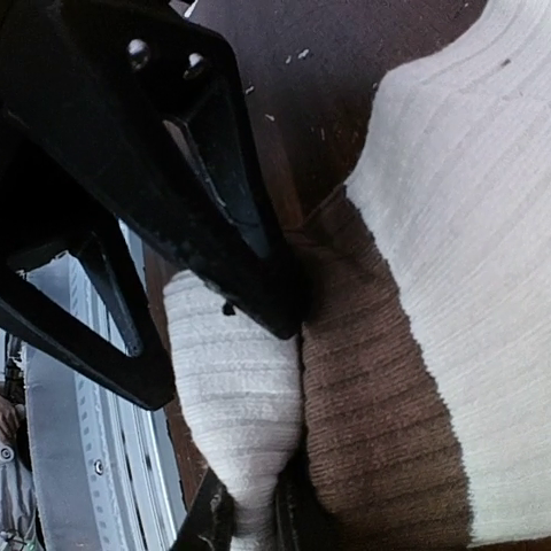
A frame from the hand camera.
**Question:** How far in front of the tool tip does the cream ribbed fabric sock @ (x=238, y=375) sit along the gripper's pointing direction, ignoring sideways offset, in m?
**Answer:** about 0.006 metres

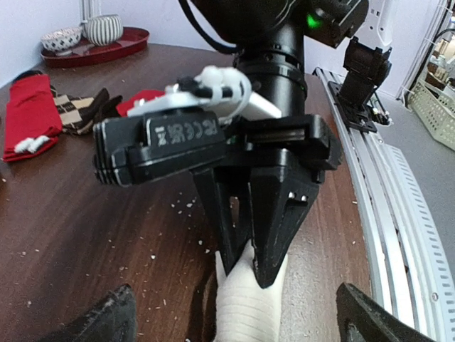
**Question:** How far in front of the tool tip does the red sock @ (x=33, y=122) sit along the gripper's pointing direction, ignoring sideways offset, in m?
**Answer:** about 0.172 metres

